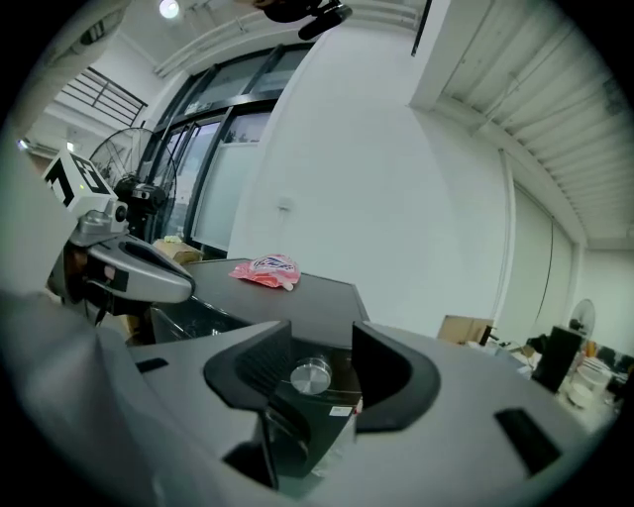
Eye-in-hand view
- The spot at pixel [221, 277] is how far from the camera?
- 39.8 centimetres
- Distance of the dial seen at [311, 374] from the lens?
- 19.5 centimetres
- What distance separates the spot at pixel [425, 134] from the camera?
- 91.4 centimetres
